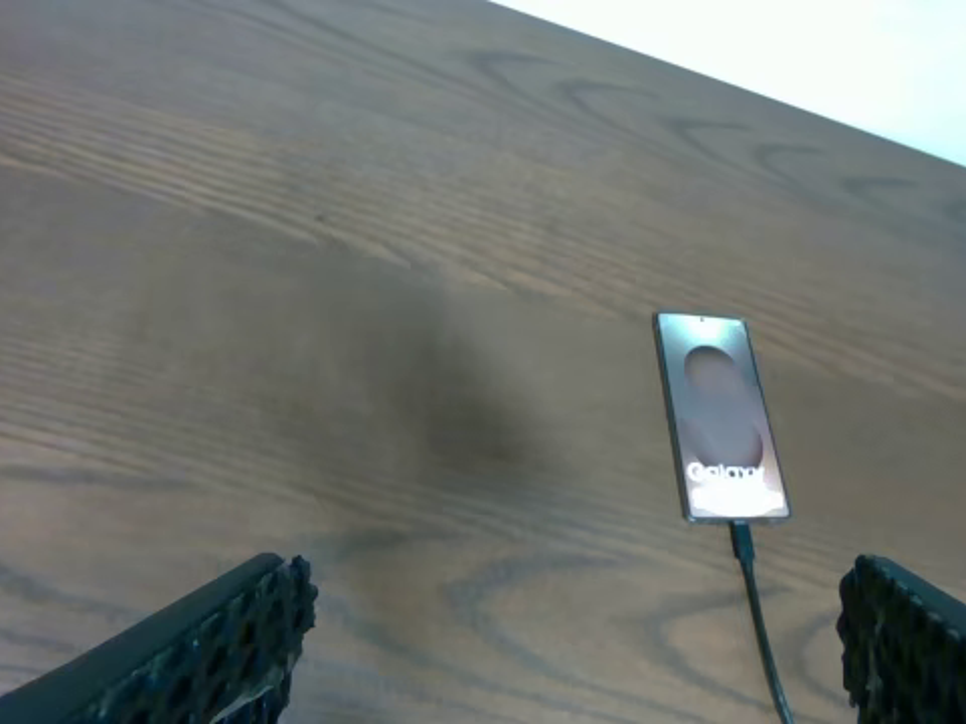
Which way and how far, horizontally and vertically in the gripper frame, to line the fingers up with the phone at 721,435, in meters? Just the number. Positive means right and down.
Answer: 0.103, 0.180
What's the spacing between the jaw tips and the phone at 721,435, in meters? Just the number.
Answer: 0.387
